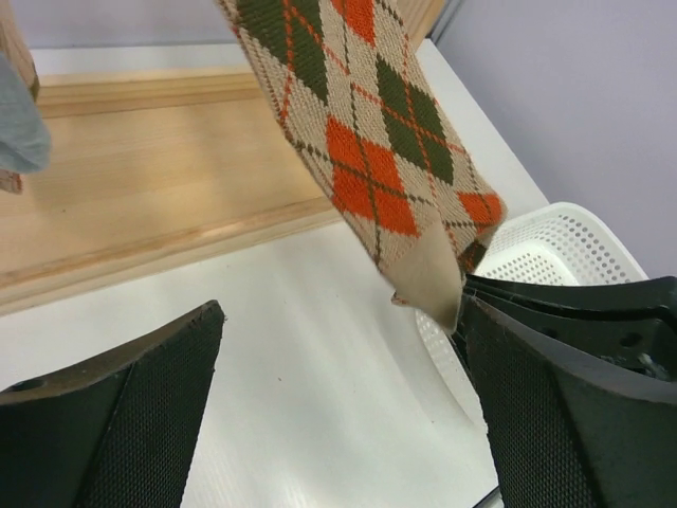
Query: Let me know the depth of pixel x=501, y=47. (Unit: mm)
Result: Close to 773 millimetres.
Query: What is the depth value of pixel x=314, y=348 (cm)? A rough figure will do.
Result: 46 centimetres from the camera.
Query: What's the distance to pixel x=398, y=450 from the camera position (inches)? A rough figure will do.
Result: Close to 17 inches.
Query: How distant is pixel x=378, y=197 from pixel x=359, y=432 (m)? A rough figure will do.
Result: Approximately 0.35 metres.
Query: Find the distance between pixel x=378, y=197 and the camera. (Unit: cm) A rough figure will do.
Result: Estimated at 15 centimetres.
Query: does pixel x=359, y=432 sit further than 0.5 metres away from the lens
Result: no
